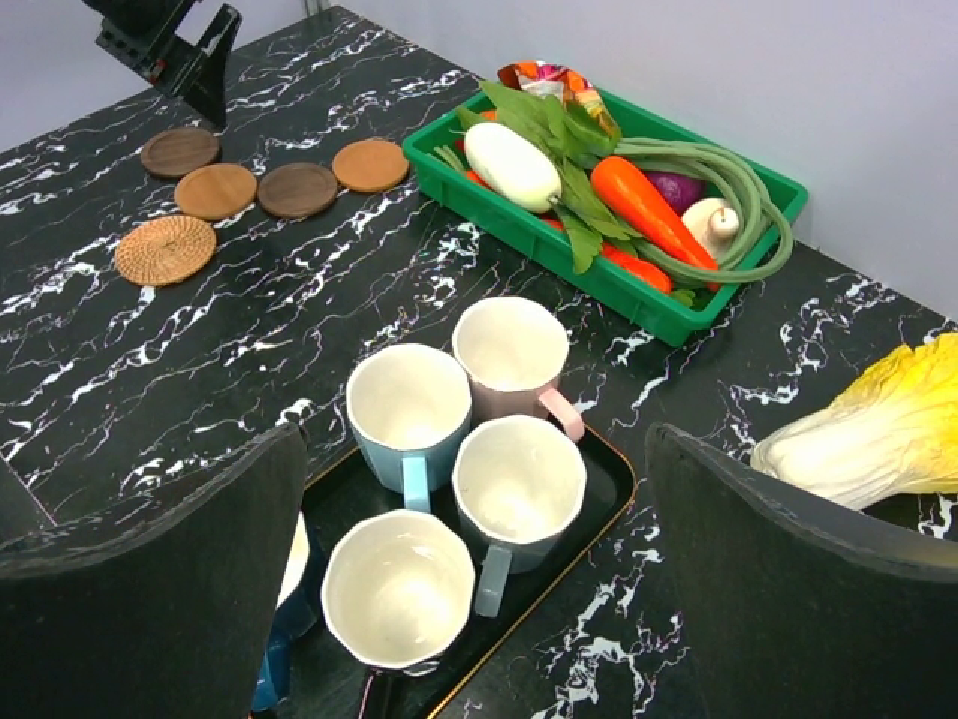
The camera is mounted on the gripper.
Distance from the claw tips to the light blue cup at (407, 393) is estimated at 270mm.
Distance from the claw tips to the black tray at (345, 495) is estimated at 342mm.
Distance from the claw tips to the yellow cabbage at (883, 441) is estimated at 409mm.
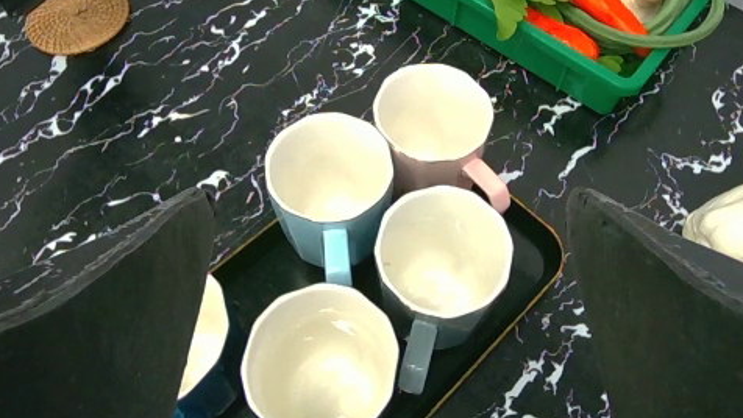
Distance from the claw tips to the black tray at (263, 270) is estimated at 345mm.
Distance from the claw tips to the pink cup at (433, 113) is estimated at 299mm.
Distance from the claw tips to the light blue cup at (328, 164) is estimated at 275mm.
